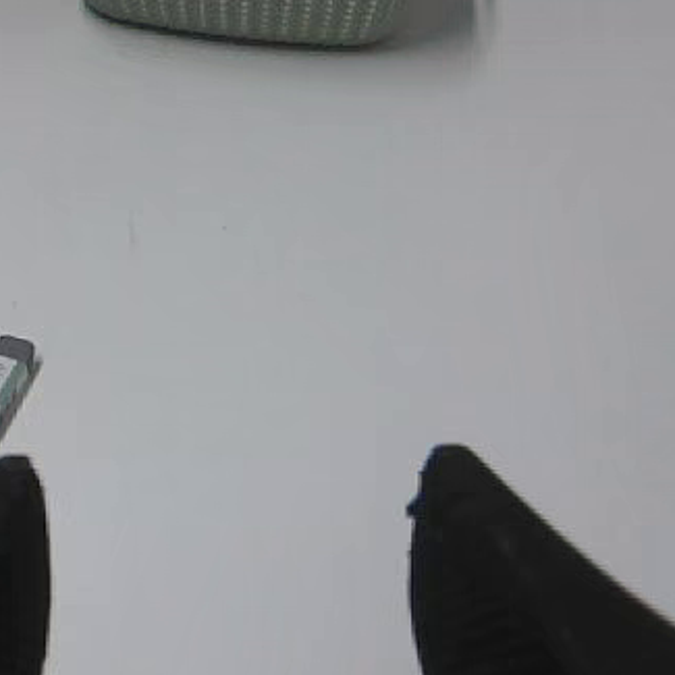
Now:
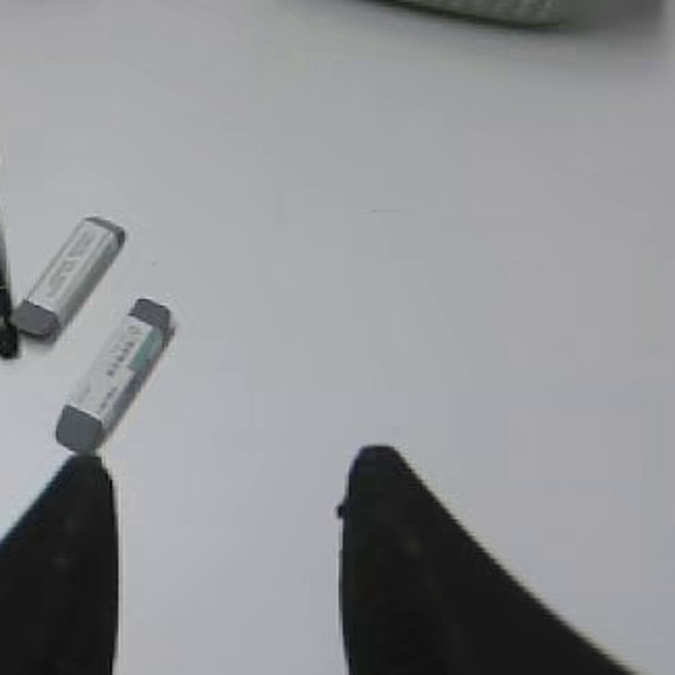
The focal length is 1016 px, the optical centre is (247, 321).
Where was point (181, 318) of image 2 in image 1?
[44, 352]
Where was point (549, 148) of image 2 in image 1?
[385, 153]
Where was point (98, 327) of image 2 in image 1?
out of view
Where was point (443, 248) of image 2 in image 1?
[295, 255]
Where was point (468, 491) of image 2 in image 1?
[340, 475]
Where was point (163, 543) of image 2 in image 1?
hidden
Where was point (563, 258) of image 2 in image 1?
[409, 250]
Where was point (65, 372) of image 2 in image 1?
out of view
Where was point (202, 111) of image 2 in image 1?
[50, 156]
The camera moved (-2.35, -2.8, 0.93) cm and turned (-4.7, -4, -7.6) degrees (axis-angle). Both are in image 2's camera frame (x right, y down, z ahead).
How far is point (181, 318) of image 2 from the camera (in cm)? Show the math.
Match in image 1: (44, 352)
Lens distortion: small
Corrected for the turn = (44, 352) rotated by (4.7, 4, 7.6) degrees = (120, 247)
Parallax in y = 247 - 318 = -71 px
Pixels from centre = 247 - 321 = -74 px
Depth = (focal length × move down - pixels from centre × move ahead) / parallax = (1016 × (-2.8) - (-74) × 0.93) / (-71) = (-2844.8 - (-68.82)) / (-71) = -2775.98 / (-71) = 39.1 cm
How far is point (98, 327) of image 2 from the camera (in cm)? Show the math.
Match in image 1: out of view, so can't triangulate
Estimated depth ≈ 38.2 cm
